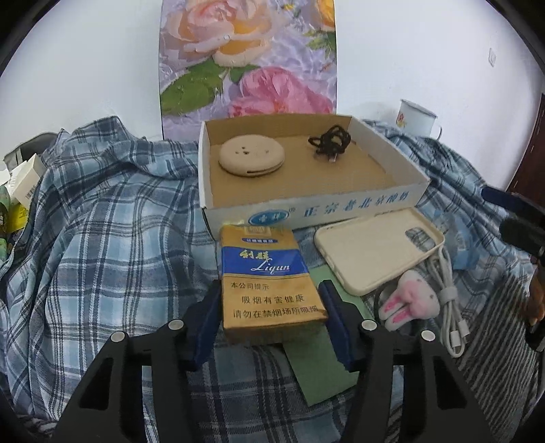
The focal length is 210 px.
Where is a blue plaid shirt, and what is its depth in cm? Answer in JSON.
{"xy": [102, 239], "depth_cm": 15.5}
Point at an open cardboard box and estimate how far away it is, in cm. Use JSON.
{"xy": [341, 210], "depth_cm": 17.4}
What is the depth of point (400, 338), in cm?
6.8
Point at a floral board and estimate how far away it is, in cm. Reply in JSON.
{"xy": [249, 58], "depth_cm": 24.2}
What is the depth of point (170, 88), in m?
0.240
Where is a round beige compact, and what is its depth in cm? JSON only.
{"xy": [251, 156], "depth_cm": 23.2}
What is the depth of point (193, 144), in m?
0.272
